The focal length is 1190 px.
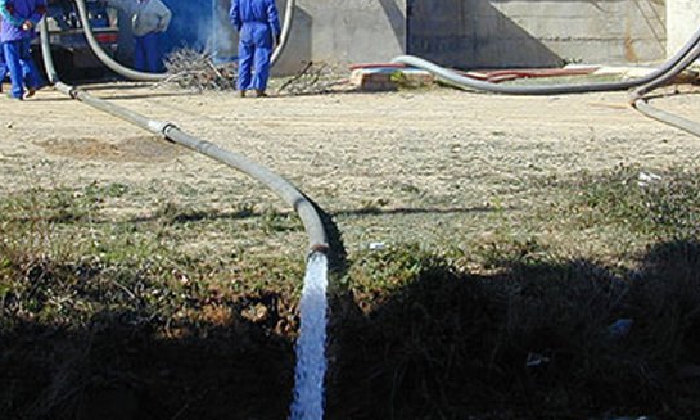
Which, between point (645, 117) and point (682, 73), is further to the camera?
point (682, 73)

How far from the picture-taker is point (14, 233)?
6.58 metres

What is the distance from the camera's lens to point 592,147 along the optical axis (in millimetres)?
11074

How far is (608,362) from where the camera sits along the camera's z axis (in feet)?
22.4

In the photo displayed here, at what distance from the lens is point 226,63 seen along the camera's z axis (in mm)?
16742

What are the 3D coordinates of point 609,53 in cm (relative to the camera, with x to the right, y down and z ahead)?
(448, -271, 2076)

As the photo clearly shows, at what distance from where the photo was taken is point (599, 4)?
2056cm

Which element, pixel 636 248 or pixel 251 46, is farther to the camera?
pixel 251 46

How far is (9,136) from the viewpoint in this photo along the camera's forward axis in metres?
10.9

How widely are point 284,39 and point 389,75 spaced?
151cm

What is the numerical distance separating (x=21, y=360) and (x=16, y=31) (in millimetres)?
8457

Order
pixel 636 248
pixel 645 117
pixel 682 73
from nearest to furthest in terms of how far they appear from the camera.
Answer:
pixel 636 248, pixel 645 117, pixel 682 73

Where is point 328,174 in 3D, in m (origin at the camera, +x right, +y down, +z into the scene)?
(-0.17, -0.29, 9.50)

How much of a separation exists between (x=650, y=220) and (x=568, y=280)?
1437 millimetres

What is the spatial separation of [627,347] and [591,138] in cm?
490

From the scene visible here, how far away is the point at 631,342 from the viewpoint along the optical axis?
23.1 ft

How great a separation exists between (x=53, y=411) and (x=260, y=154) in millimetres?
4805

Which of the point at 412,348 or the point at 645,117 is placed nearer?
the point at 412,348

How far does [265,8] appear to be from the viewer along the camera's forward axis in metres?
14.4

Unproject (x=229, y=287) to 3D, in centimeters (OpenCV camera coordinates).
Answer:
(-68, 44, 671)

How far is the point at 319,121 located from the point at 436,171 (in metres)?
3.03

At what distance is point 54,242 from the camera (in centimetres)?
680

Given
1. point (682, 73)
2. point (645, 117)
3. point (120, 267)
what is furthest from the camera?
point (682, 73)
